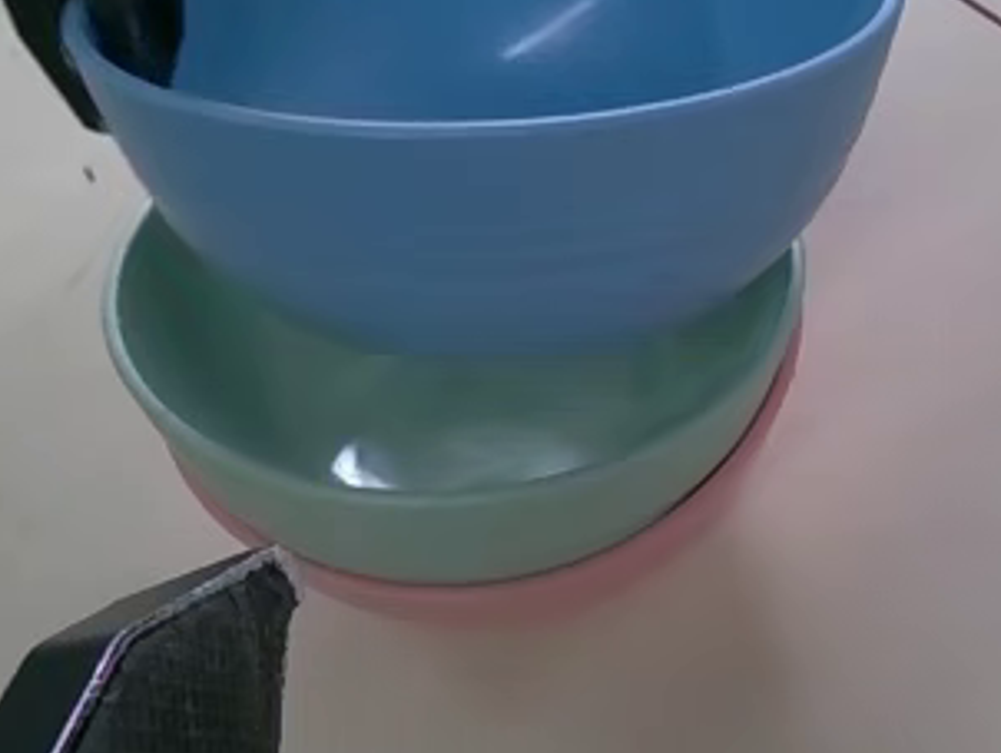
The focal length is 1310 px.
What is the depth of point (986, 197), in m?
0.345
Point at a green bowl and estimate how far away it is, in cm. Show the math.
Location: (462, 452)
Endpoints: (127, 391), (756, 420)
Apparent span = √((756 - 127)² + (420 - 391)²) = 630 px
Actual span ≈ 10.8 cm
Distance = focal length × actual span / apparent span = 1310 × 10.8 / 630 = 22.5 cm
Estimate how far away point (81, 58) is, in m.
0.189
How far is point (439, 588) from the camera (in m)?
0.226
